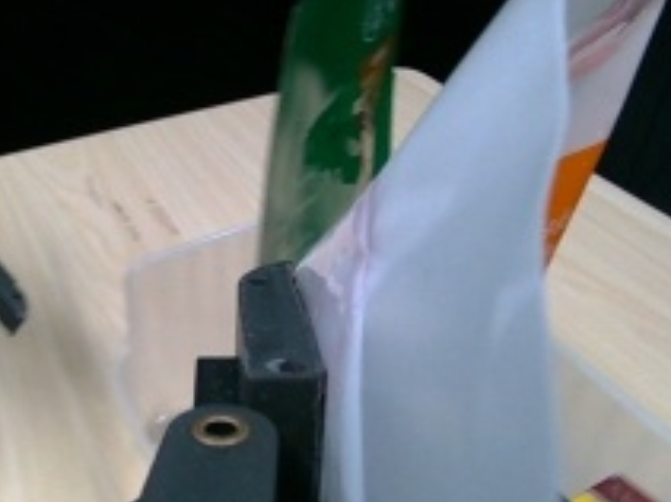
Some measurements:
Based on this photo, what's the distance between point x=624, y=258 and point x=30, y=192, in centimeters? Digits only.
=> 41.3
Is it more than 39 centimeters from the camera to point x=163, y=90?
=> yes
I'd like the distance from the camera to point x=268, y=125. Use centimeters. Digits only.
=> 59.3
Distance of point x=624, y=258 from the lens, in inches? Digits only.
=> 18.8
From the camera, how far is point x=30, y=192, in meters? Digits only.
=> 0.489
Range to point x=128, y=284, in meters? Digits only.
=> 0.290
